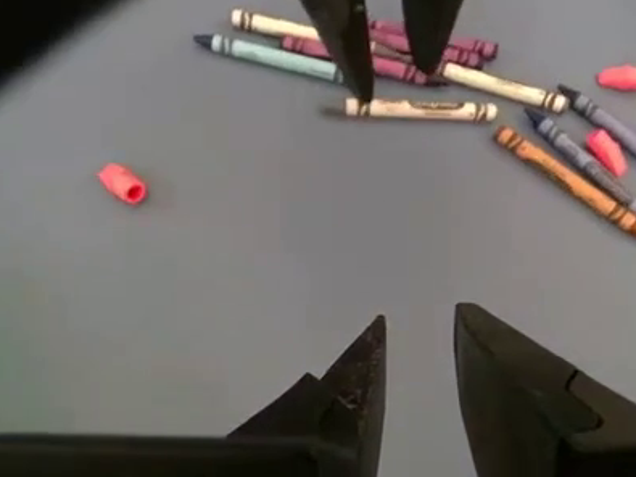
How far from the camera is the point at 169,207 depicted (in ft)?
0.790

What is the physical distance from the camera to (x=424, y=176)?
0.253 metres

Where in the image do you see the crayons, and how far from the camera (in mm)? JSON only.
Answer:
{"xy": [488, 81], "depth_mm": 270}

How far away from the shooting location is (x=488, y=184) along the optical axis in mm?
252

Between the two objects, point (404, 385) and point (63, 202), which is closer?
point (404, 385)

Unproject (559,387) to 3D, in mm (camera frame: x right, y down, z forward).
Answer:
(32, 20, 67)

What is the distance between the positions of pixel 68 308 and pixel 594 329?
22.6 centimetres

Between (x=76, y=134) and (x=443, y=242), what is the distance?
0.180m

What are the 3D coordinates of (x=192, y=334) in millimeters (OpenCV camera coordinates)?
(-51, 39, 218)

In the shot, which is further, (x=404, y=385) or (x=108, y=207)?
(x=108, y=207)

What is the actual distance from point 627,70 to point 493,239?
0.441 ft

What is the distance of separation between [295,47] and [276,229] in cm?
10.3

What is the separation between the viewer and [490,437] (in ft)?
0.260

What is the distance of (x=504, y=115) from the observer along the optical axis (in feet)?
0.886

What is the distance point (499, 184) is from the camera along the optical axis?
252 mm

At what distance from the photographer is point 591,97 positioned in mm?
277

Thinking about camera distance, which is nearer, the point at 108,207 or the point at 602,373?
the point at 602,373

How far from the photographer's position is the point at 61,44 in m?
0.275
